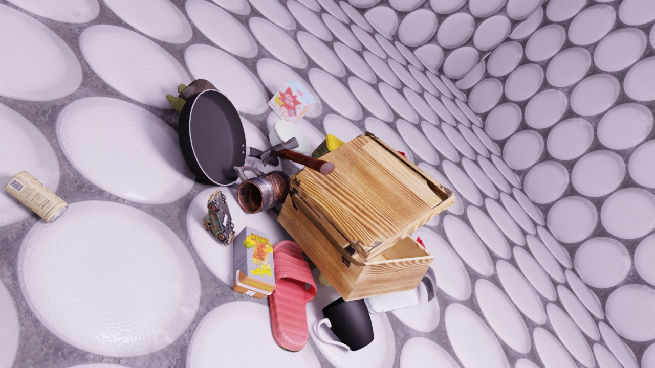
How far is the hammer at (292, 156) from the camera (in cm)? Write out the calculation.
Opposite edges: (258, 156), (334, 168)
Actual span across the view ≈ 16.9 cm
Span in pixels = √((334 − 258)² + (168 − 156)²) = 77 px
Focal length ≈ 470 px
Depth = focal length × actual span / span in pixels = 470 × 16.9 / 77 = 103.2 cm
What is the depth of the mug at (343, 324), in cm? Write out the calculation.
Opposite edges: (319, 321), (371, 321)
Actual span across the view ≈ 10.4 cm
Span in pixels = 371 − 319 = 52 px
Depth = focal length × actual span / span in pixels = 470 × 10.4 / 52 = 94.0 cm
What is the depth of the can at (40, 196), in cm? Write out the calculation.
Opposite edges: (11, 177), (61, 215)
Actual span across the view ≈ 9.3 cm
Span in pixels = √((61 − 11)² + (215 − 177)²) = 63 px
Depth = focal length × actual span / span in pixels = 470 × 9.3 / 63 = 69.4 cm
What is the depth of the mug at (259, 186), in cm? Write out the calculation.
Opposite edges: (237, 189), (289, 189)
Actual span across the view ≈ 11.6 cm
Span in pixels = 289 − 237 = 52 px
Depth = focal length × actual span / span in pixels = 470 × 11.6 / 52 = 104.8 cm
